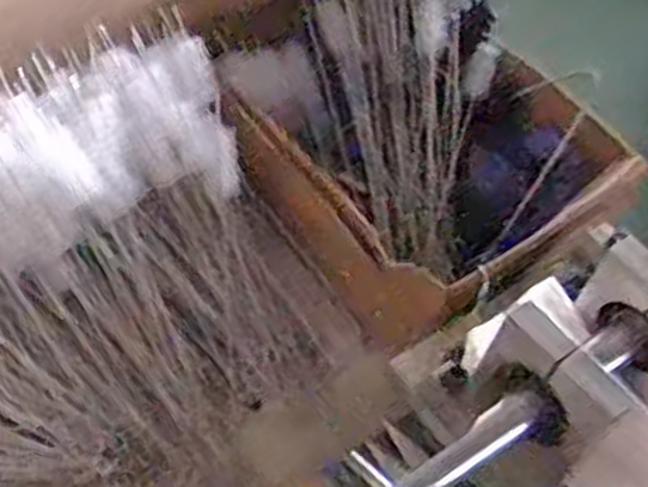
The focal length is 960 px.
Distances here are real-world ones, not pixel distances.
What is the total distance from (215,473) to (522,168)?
0.282m

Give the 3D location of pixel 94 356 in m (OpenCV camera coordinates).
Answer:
(-0.124, 0.061, 0.510)

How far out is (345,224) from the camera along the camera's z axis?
0.574 m

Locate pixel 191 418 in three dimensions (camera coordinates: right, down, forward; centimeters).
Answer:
(-7.5, 9.9, 53.8)

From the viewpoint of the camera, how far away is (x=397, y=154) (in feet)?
2.137

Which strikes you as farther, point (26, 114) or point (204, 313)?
point (204, 313)

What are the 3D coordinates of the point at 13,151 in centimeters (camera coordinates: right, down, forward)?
(-15.9, -4.7, 47.7)

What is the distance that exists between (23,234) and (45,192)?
0.026 m

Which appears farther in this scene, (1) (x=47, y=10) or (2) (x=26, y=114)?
(1) (x=47, y=10)

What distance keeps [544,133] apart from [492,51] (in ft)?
0.227

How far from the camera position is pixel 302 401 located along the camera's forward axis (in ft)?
1.869

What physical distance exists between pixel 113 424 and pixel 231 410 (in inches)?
2.88

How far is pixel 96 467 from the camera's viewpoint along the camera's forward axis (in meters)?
0.496

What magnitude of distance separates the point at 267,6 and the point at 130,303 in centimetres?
25.9

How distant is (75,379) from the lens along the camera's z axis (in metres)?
0.500

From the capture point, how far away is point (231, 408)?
551 mm

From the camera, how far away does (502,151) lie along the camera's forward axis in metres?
0.657

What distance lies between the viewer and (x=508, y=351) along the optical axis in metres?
0.446

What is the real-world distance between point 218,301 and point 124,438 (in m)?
0.097

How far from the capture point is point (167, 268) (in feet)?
1.774
